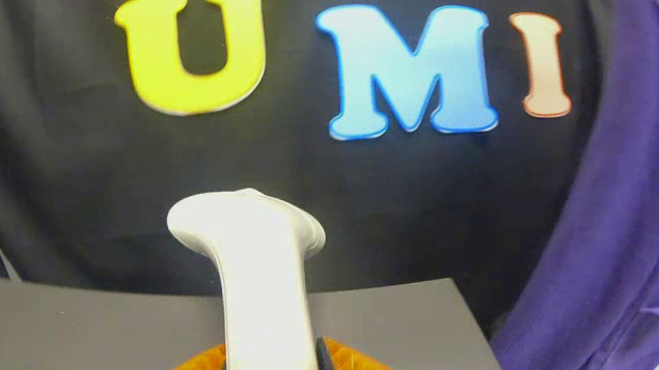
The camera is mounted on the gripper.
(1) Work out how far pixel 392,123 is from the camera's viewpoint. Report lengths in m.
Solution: 0.692 meters
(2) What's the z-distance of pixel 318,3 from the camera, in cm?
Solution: 57.4 centimeters
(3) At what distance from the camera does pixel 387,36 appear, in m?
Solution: 0.620 meters
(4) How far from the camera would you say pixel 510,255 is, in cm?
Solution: 84.2 centimeters
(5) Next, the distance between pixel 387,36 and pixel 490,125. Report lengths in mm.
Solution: 335 millimeters
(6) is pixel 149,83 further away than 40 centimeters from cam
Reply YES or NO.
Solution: YES
